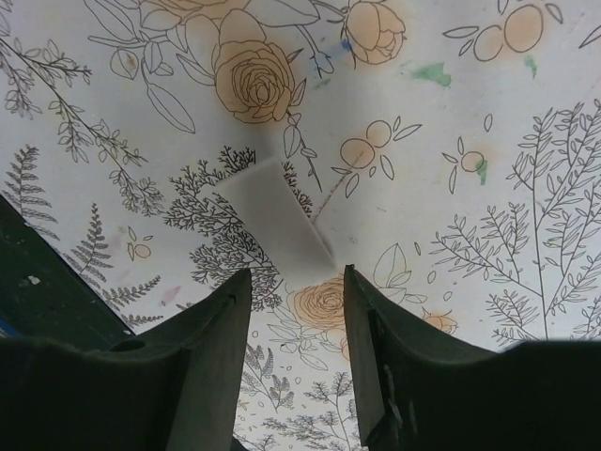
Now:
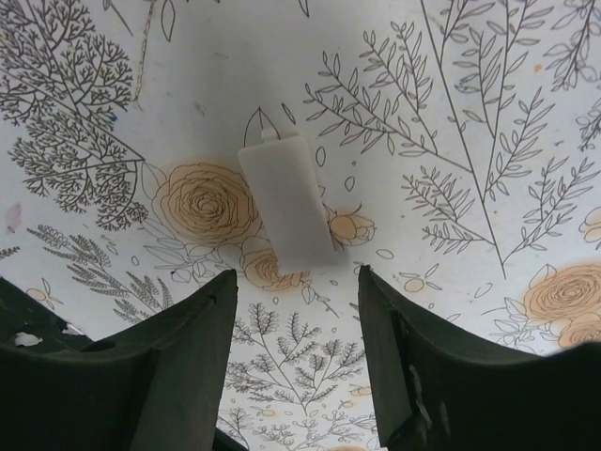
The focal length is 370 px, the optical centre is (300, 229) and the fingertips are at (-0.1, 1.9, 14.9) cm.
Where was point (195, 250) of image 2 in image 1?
[308, 330]
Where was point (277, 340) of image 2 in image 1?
[349, 401]
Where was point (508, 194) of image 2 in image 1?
[565, 312]
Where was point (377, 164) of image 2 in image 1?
[472, 285]
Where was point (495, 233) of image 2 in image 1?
[549, 337]
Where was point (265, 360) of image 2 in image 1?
[332, 416]
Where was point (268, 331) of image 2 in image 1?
[344, 393]
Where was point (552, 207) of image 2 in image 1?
[597, 323]
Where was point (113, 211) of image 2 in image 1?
[253, 299]
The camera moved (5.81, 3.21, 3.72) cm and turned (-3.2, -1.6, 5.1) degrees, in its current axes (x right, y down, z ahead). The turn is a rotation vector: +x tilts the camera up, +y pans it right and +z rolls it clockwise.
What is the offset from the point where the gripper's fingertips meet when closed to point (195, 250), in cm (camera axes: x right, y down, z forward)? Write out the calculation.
Same point in image 1: (308, 330)
Lens distortion: small
Without the rotation = (308, 330) rotated by (3.2, 1.6, -5.1) degrees = (326, 307)
Parallax in x = 326 − 195 = 131 px
Pixels from centre = 326 − 300 = 26 px
Depth = (focal length × move right − pixels from centre × move ahead) ÷ parallax = (370 × 5.81 − 26 × 3.72) ÷ 131 = (2149.7 − 96.72) ÷ 131 = 2052.98 ÷ 131 = 15.7 cm
Right of the camera = (x − centre x) × depth ÷ focal length = (195 − 300) × 15.7 ÷ 370 = -4.5 cm
Down from the camera = (y − centre y) × depth ÷ focal length = (250 − 229) × 15.7 ÷ 370 = 0.9 cm
Offset = (right, down, depth) − fingertips = (-4.5, 0.9, 15.7) − (-0.1, 1.9, 14.9) = (-4.4, -1.0, 0.8) cm
Would the fingertips close on that exact spot? maybe
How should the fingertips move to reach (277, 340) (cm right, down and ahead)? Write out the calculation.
Same point in image 1: (349, 401)
Lens distortion: small
Without the rotation = (349, 401) rotated by (3.2, 1.6, -5.1) degrees = (372, 372)
Parallax in x = 372 − 277 = 95 px
Pixels from centre = 372 − 300 = 72 px
Depth = (focal length × move right − pixels from centre × move ahead) ÷ parallax = (370 × 5.81 − 72 × 3.72) ÷ 95 = (2149.7 − 267.84) ÷ 95 = 1881.86 ÷ 95 = 19.8 cm
Right of the camera = (x − centre x) × depth ÷ focal length = (277 − 300) × 19.8 ÷ 370 = -1.2 cm
Down from the camera = (y − centre y) × depth ÷ focal length = (340 − 229) × 19.8 ÷ 370 = 5.9 cm
Offset = (right, down, depth) − fingertips = (-1.2, 5.9, 19.8) − (-0.1, 1.9, 14.9) = (-1.1, 4.0, 4.9) cm
Would the fingertips close on that exact spot? no
